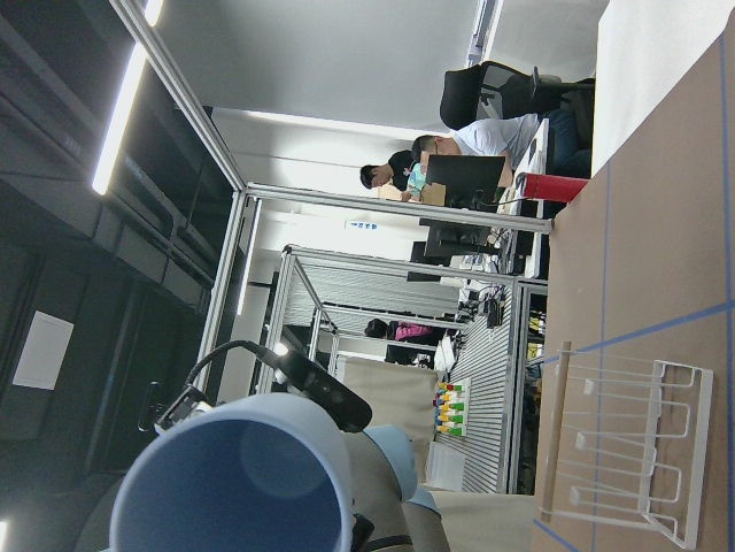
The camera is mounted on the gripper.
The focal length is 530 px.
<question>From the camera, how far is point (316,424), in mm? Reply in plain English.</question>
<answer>The depth of point (316,424) is 223mm.</answer>
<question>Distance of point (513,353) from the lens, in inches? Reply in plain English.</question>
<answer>Point (513,353) has a depth from the camera of 80in.</answer>
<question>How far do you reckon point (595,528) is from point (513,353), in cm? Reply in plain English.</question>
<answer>A straight line from point (595,528) to point (513,353) would be 108cm long.</answer>
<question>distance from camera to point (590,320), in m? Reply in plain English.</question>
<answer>Looking through the camera, point (590,320) is about 1.14m away.</answer>
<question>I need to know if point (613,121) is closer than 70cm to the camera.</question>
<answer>No.</answer>
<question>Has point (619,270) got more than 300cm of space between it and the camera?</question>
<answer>No.</answer>
